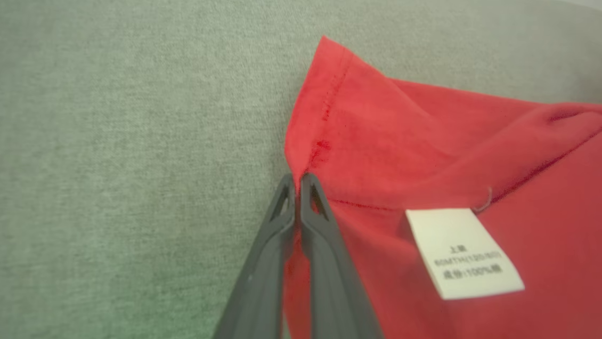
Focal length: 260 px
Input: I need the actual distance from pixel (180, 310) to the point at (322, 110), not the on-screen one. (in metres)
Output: 0.112 meters
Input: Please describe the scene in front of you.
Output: A piece of red fabric with stitched seams lies on a grey-green textured surface, with a white label printed with dark text attached to it. My dark gripper fingers come in from the bottom of the view, with their tips together at the left edge of the fabric.
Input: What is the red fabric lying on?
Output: The red fabric is lying on a grey-green, cloth-like surface.
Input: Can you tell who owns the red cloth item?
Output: No, I can't tell from the photo who owns it.
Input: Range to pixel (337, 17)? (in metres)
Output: 0.192 meters
